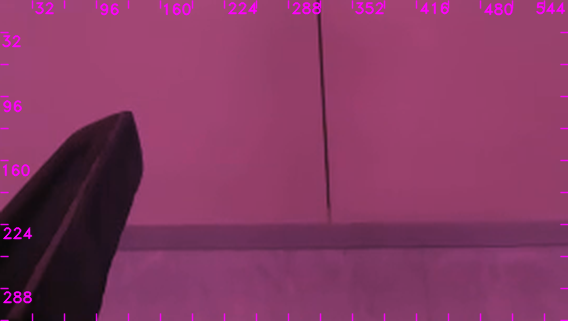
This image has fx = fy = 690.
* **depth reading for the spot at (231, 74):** 71cm.
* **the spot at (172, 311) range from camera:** 94cm.
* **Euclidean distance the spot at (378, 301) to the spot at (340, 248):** 10cm.
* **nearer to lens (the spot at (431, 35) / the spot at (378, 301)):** The spot at (431, 35).
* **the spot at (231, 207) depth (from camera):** 86cm.
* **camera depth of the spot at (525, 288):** 89cm.
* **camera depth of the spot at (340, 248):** 97cm.
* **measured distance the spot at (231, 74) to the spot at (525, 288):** 50cm.
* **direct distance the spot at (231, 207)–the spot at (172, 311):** 18cm.
